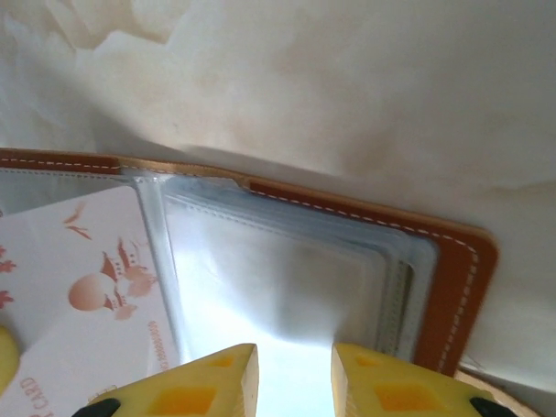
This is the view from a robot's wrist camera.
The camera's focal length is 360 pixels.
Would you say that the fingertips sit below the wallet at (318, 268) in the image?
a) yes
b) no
a
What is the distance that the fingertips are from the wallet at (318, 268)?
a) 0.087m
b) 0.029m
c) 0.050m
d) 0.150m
b
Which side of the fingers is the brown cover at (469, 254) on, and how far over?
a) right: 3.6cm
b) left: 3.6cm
a
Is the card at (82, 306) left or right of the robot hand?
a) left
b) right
a
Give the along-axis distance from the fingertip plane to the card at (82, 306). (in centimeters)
0.9cm
